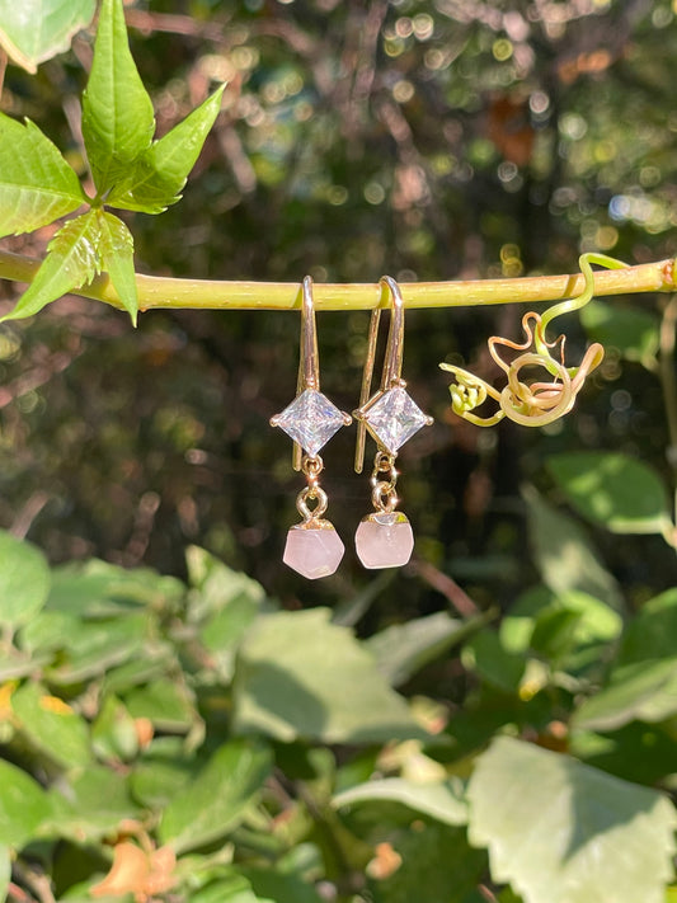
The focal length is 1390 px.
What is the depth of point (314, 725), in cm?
24.5
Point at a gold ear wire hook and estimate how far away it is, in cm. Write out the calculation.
Location: (388, 360)
Edge pixels: (355, 471), (393, 278)
Span in the image = √((393 − 355)² + (471 − 278)²) = 197 px
True span ≈ 2.3 cm
Depth = focal length × true span / span in the image = 1390 × 2.3 / 197 = 16.2 cm
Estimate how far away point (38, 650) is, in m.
0.244
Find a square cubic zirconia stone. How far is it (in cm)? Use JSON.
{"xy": [310, 421], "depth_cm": 16.1}
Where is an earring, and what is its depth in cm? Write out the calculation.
Location: (309, 441)
Edge pixels: (306, 276), (314, 578)
Span in the image = √((314 − 306)² + (578 − 276)²) = 302 px
True span ≈ 3.5 cm
Depth = focal length × true span / span in the image = 1390 × 3.5 / 302 = 16.1 cm
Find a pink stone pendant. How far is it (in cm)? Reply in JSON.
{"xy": [313, 549], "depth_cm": 16.4}
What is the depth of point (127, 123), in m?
0.150
